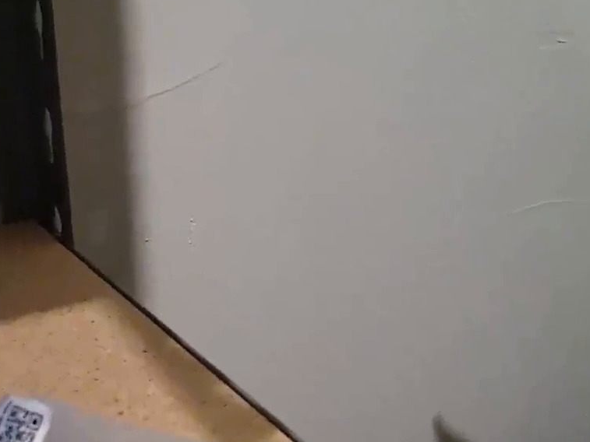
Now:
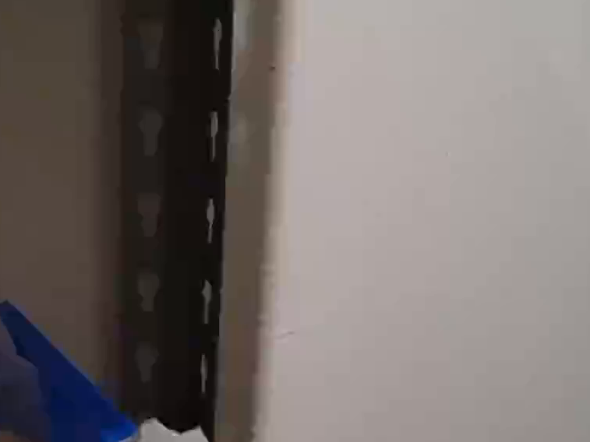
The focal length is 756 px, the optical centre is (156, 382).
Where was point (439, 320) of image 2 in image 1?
[349, 73]
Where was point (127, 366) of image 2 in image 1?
out of view
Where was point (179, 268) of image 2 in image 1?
out of view
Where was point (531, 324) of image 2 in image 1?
[458, 79]
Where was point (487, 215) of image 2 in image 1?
out of view
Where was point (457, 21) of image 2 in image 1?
out of view
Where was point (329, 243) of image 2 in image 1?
out of view
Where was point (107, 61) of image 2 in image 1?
out of view
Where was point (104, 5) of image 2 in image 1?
out of view
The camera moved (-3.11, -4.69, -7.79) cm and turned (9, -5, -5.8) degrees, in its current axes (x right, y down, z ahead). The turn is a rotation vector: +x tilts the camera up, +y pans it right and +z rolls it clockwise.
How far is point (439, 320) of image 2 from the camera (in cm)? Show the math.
Match in image 1: (349, 73)
Lens distortion: too large to triangulate
Depth by eye ≈ 46.4 cm
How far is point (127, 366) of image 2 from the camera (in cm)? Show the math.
Match in image 1: out of view, so can't triangulate
Depth by eye ≈ 38.6 cm
